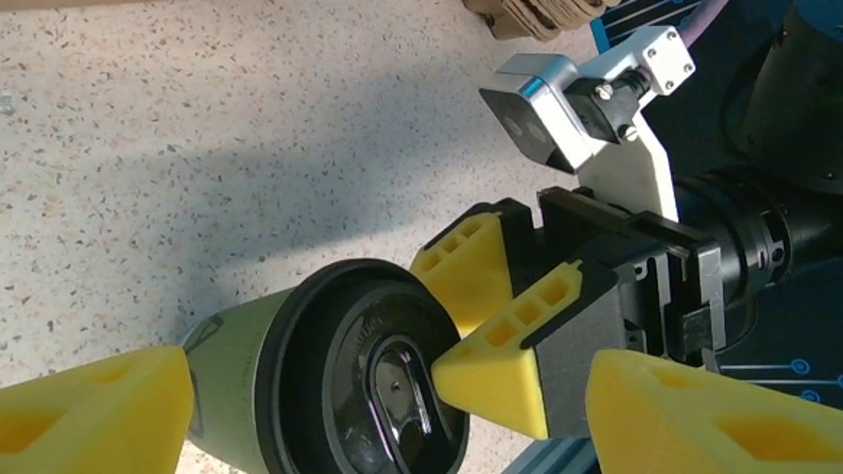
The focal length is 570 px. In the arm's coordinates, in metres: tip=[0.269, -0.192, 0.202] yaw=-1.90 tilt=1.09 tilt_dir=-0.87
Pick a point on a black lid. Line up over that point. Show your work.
Black lid: pixel (369, 438)
Spot straight below the gripper: (54, 385)
Error right in the image ≈ 0.062 m
Error up in the image ≈ -0.015 m
Image right, in the arm's axes = (cos(yaw), sin(yaw)) = (cos(-1.90), sin(-1.90)) = (-0.323, -0.946)
Image up, in the arm's axes = (-sin(yaw), cos(yaw)) = (0.946, -0.323)
Move = error right × image right + error up × image up = 0.062 × (-0.323, -0.946) + (-0.015) × (0.946, -0.323) = (-0.034, -0.054) m
Goal = tip + move = (0.269, -0.192) + (-0.034, -0.054) = (0.235, -0.246) m
Length of the move = √((-0.034)² + (-0.054)²) = 0.064 m
Lined up to begin with (within 0.02 m)? 0.064 ≥ 0.02, so no
